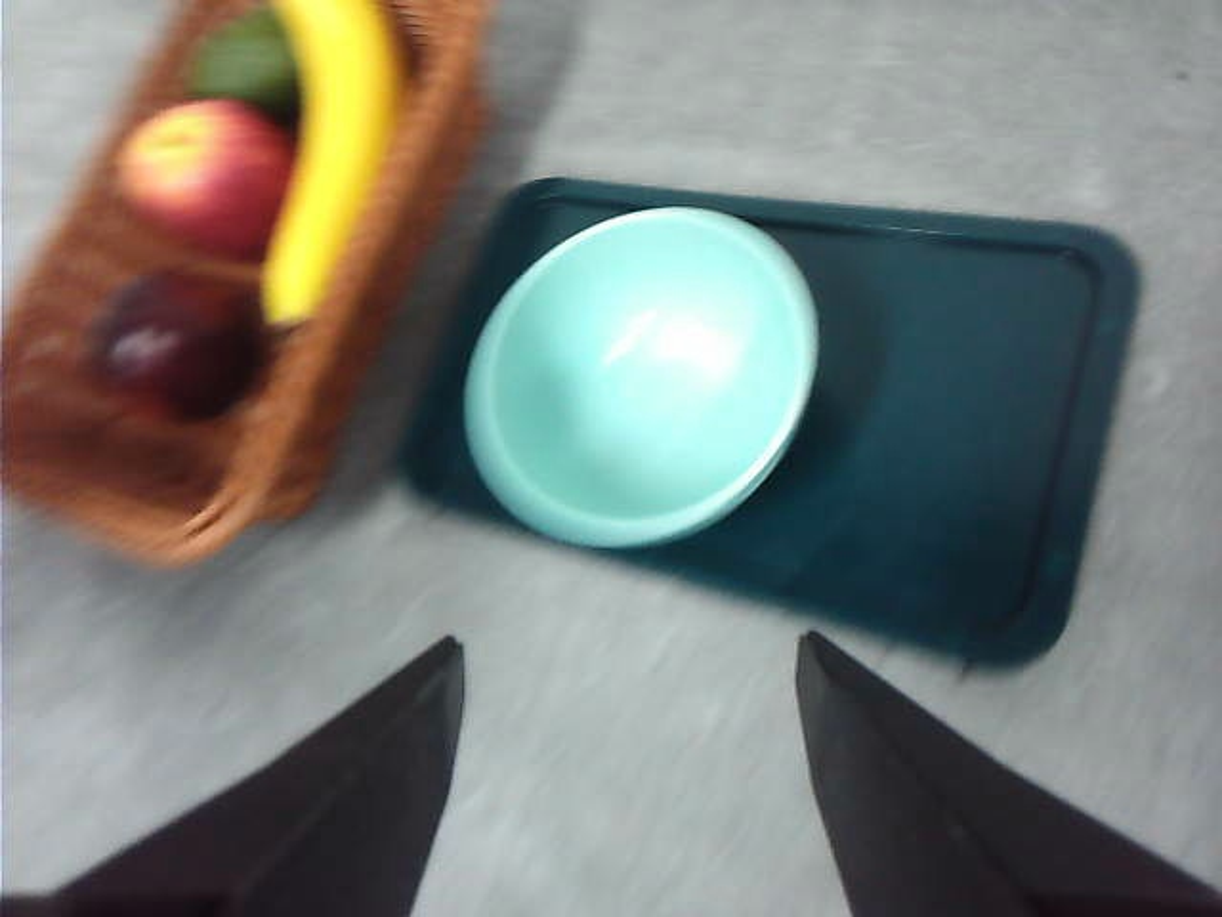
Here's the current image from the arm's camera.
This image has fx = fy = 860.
The estimated distance from the red fruit at pixel x=207, y=174 to the plum at pixel x=174, y=344 is 7.9cm.
The real width of the bowl is roughly 13.3cm.
